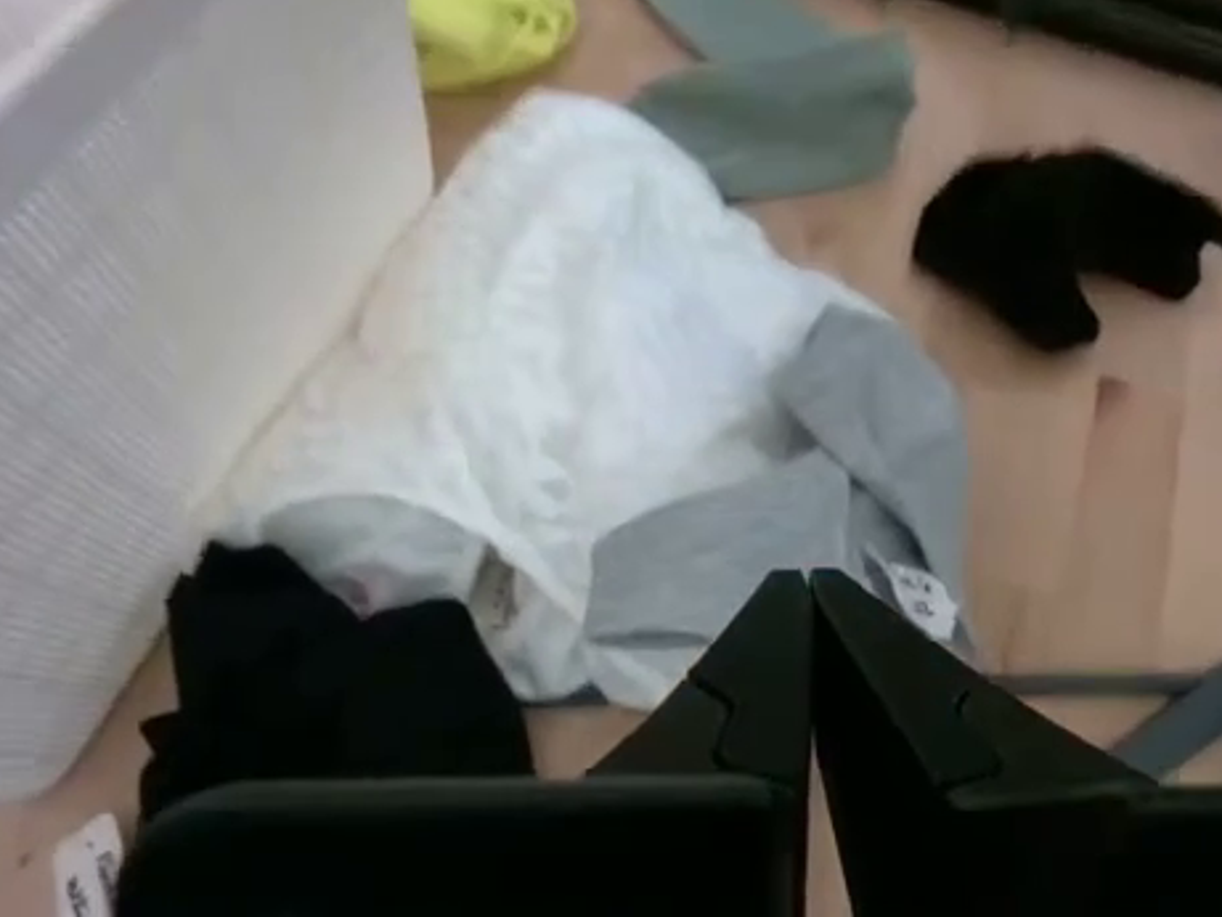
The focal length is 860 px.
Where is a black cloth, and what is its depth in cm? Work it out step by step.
Position in the image: (1035, 218)
Opposite edges: (1012, 327), (1130, 160)
Apparent span = √((1130 - 1012)² + (327 - 160)²) = 204 px
True span ≈ 10.5 cm
Depth = focal length · true span / apparent span = 860 · 10.5 / 204 = 44.3 cm
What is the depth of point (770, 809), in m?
0.036
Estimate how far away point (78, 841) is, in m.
0.323
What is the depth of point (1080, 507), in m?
0.427
